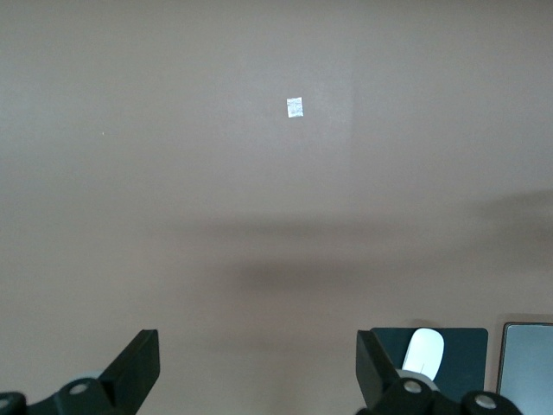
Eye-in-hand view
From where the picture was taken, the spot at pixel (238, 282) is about 59.6 centimetres away.
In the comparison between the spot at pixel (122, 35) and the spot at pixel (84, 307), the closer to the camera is the spot at pixel (122, 35).
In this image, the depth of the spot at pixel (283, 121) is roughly 54.3 centimetres.
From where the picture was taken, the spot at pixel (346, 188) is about 55.6 centimetres away.
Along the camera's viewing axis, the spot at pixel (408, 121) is 53.1 centimetres out.
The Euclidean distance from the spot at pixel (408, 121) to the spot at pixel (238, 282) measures 39.3 centimetres.
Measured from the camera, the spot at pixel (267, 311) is 60.2 centimetres away.
